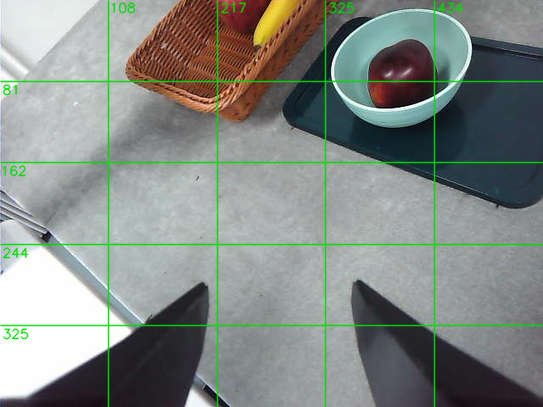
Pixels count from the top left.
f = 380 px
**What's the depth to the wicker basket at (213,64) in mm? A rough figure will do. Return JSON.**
{"answer_mm": 512}

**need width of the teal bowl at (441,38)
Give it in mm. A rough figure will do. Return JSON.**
{"answer_mm": 118}

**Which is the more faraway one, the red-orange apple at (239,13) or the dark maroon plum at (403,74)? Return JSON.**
{"answer": "red-orange apple"}

